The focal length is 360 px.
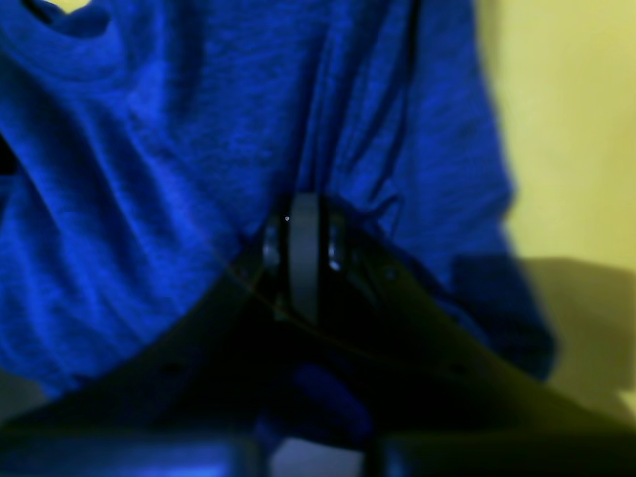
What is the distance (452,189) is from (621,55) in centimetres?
4.5

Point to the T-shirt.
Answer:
[144, 165]

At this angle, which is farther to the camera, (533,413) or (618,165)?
(618,165)

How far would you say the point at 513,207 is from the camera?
90 mm

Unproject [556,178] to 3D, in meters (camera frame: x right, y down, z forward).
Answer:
(0.058, -0.015, 0.084)

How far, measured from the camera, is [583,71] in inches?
3.07

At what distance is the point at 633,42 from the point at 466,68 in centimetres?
3.4

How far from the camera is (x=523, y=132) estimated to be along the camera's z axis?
0.086m

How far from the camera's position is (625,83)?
0.246ft

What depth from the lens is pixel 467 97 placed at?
90 millimetres

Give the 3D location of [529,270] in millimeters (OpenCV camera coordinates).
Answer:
(55, 8, 91)

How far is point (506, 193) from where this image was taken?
0.090m

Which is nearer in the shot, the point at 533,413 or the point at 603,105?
the point at 533,413

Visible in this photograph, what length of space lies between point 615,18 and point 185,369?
0.109 m

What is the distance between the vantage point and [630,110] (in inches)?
2.96

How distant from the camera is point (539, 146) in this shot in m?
0.085
